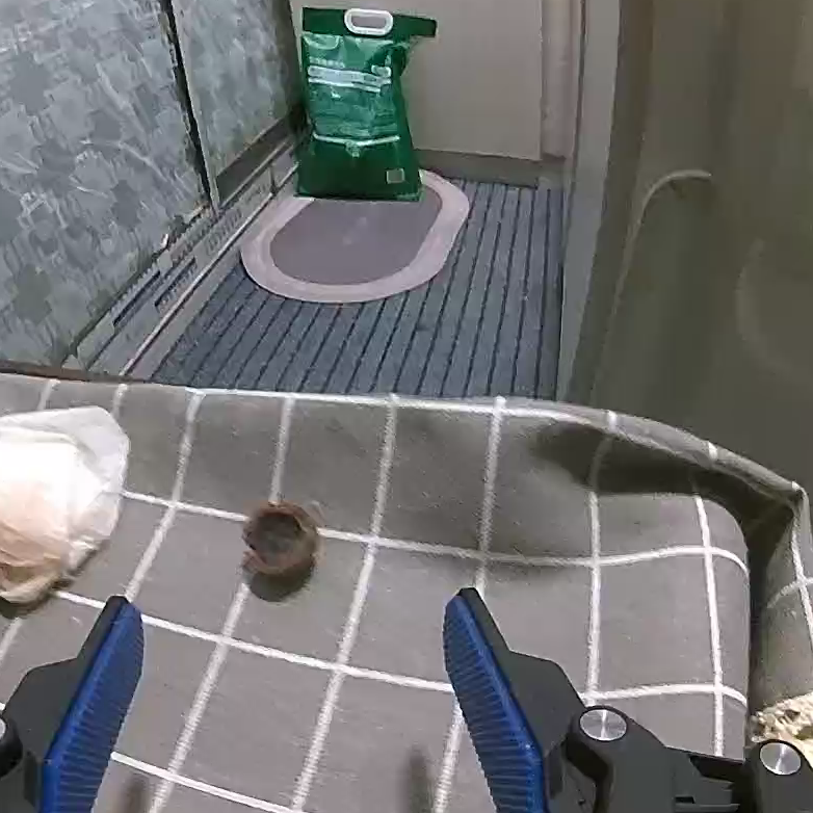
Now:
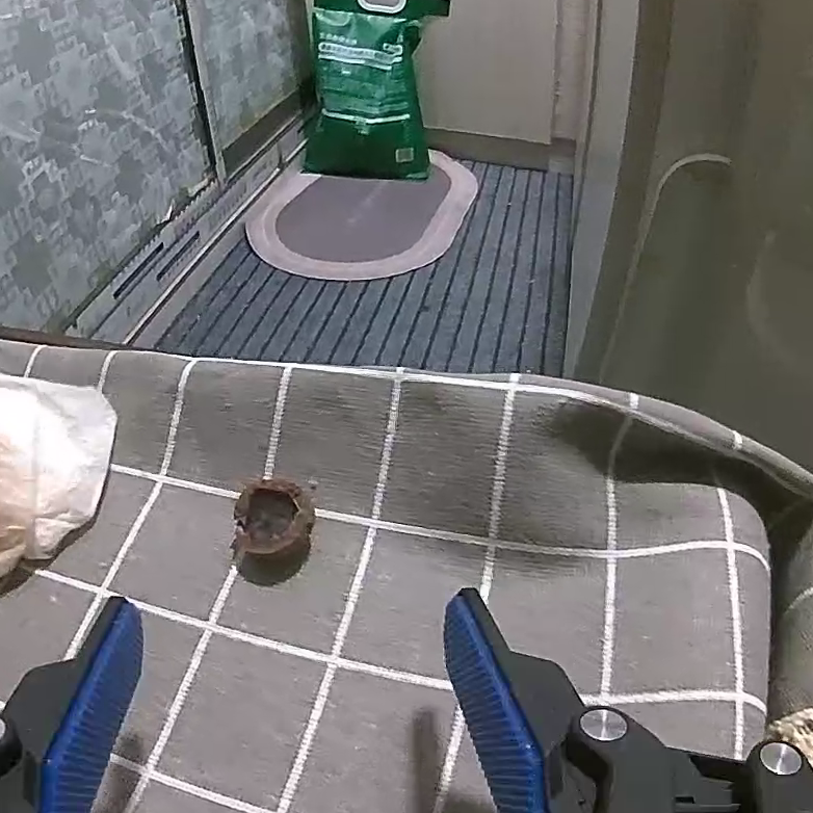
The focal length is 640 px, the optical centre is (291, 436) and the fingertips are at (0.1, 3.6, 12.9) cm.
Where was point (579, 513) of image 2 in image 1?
[565, 525]
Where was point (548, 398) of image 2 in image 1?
[531, 420]
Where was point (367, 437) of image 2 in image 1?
[365, 461]
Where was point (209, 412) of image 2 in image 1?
[217, 442]
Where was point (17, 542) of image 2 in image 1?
[50, 570]
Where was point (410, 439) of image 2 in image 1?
[405, 462]
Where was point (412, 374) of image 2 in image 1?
[406, 400]
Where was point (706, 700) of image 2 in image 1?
[686, 693]
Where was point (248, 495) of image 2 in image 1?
[257, 518]
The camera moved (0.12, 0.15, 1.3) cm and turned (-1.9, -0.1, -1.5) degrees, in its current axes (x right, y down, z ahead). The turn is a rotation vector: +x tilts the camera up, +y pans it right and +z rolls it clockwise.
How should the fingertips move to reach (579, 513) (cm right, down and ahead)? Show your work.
In image 1: (565, 525)
Lens distortion: too large to triangulate
Depth ≈ 15.1 cm
Right of the camera ≈ 7.4 cm
Down from the camera ≈ 2.0 cm
From the fingertips = (right, down, depth) - fingertips = (7.4, 2.0, 15.1) - (0.1, 3.6, 12.9) = (7.3, -1.6, 2.2) cm
Between the fingers? no
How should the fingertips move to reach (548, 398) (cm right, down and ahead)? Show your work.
In image 1: (531, 420)
Lens distortion: too large to triangulate
Depth ≈ 15.1 cm
Right of the camera ≈ 6.4 cm
Down from the camera ≈ -1.0 cm
From the fingertips = (right, down, depth) - fingertips = (6.4, -1.0, 15.1) - (0.1, 3.6, 12.9) = (6.3, -4.6, 2.2) cm
Between the fingers? no
